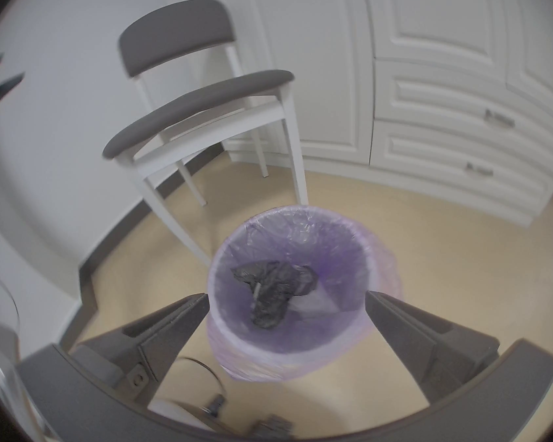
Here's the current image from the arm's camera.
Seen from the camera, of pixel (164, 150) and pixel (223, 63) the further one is pixel (223, 63).
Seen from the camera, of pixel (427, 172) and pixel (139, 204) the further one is pixel (139, 204).
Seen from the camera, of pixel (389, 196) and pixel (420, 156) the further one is pixel (389, 196).
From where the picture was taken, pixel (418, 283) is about 35.1 cm away.
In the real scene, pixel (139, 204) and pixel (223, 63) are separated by 83.6 cm, point to point.
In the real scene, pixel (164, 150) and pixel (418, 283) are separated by 64.8 cm, point to point.
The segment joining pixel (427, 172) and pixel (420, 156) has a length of 7.0 cm.
